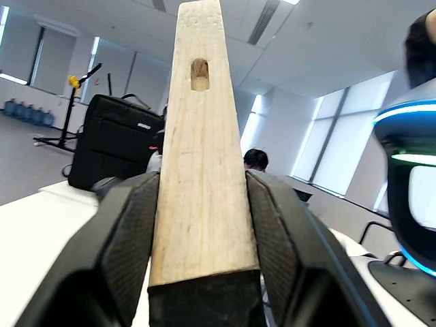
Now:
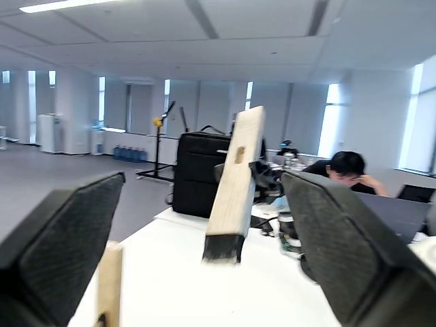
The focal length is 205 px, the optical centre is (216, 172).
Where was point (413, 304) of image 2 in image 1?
on the gripper
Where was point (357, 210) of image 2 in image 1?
on the gripper
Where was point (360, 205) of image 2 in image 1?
on the gripper
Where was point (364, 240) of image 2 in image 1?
on the gripper
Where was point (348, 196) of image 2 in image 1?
on the gripper
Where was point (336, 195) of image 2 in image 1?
on the gripper
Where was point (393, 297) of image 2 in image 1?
on the gripper
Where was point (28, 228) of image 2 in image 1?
on the gripper
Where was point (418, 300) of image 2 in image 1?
on the gripper
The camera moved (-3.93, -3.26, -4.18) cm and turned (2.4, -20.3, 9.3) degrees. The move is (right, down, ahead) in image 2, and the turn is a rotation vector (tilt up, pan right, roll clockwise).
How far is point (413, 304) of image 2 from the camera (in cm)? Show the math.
In image 1: it moves with the camera, so can't triangulate
Estimated depth ≈ 4.6 cm
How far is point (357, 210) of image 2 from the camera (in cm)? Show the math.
In image 1: it moves with the camera, so can't triangulate
Estimated depth ≈ 6.0 cm
